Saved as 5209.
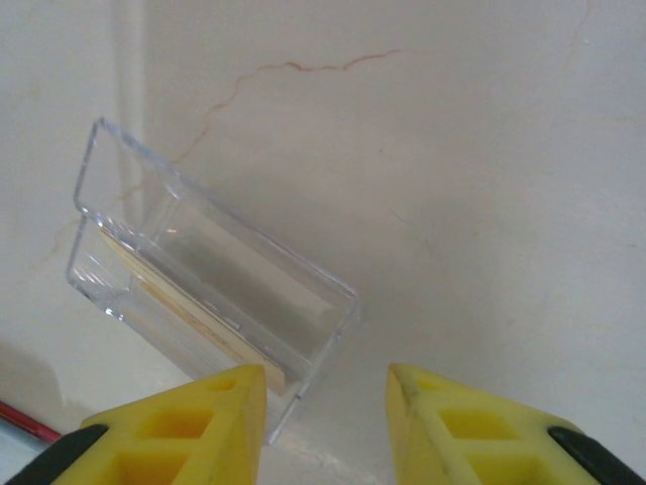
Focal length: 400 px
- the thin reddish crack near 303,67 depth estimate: 6.7 inches.
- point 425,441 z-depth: 2.4 inches.
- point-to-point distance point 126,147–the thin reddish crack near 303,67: 3.8 inches.
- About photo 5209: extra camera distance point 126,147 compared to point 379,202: 1.3 inches.
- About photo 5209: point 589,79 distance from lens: 5.6 inches.
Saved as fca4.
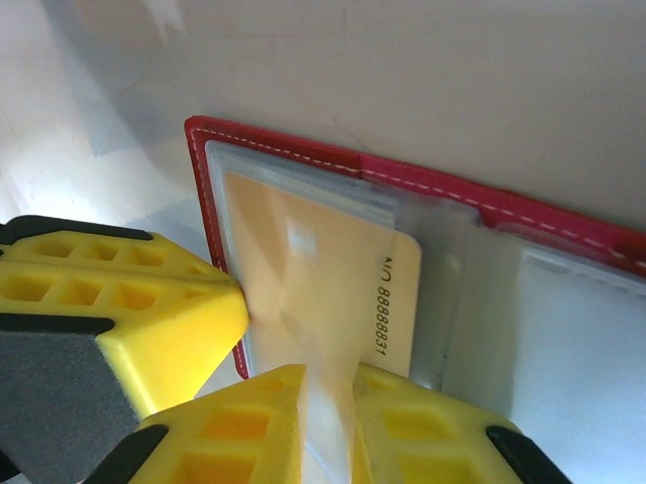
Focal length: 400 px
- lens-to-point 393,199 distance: 2.7 inches.
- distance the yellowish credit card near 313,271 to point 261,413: 1.2 inches.
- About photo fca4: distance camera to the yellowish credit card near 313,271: 3.5 inches.
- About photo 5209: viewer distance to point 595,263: 5.6 inches.
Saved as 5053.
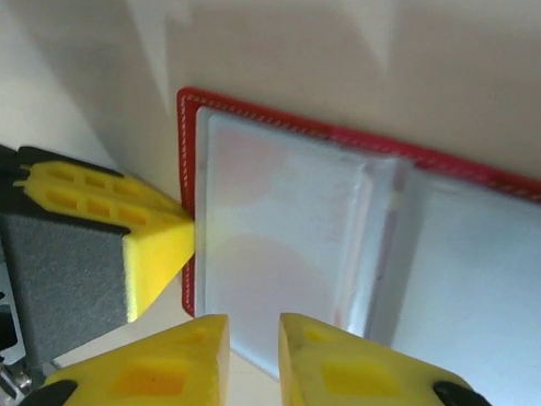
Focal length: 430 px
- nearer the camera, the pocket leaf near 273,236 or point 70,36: The pocket leaf near 273,236.
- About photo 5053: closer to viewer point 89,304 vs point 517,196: Point 517,196.
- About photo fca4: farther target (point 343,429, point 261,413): Point 343,429.
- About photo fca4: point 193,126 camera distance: 4.3 inches.
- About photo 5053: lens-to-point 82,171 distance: 6.3 inches.
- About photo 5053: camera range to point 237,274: 6.1 inches.
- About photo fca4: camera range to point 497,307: 2.4 inches.
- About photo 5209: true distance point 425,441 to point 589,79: 5.7 inches.
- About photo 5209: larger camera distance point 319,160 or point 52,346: Point 52,346.
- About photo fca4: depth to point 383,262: 2.9 inches.
